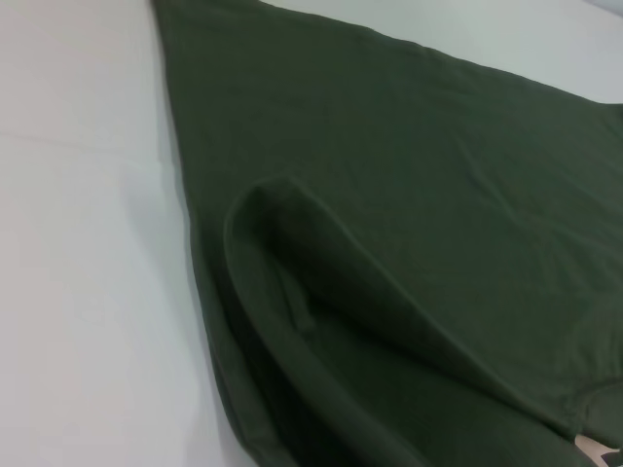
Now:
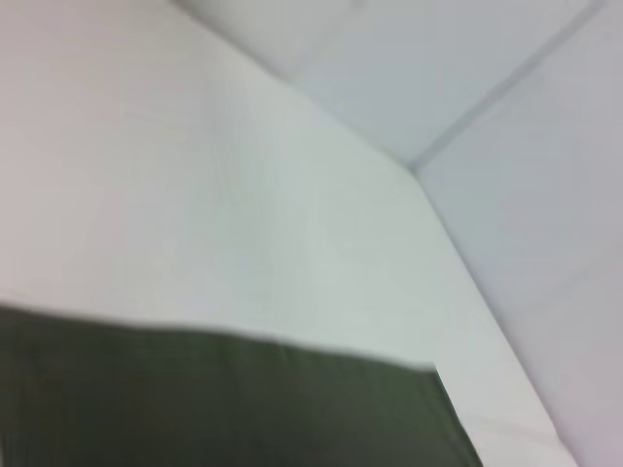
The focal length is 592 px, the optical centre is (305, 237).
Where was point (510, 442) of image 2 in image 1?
out of view
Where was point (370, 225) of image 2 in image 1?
[586, 65]
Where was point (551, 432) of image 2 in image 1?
out of view
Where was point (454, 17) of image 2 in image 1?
out of view
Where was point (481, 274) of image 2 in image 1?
out of view
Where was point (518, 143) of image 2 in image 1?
out of view
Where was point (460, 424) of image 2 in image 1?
out of view
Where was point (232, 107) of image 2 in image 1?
out of view
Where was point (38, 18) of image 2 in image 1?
out of view
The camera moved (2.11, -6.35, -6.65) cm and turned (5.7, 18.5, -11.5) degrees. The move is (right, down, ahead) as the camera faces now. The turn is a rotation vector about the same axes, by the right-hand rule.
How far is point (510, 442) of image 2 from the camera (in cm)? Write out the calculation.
Same point in image 1: out of view, so can't triangulate
Depth by eye: about 74.2 cm
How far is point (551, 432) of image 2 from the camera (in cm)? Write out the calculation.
Same point in image 1: out of view, so can't triangulate
Depth by eye: about 87.6 cm
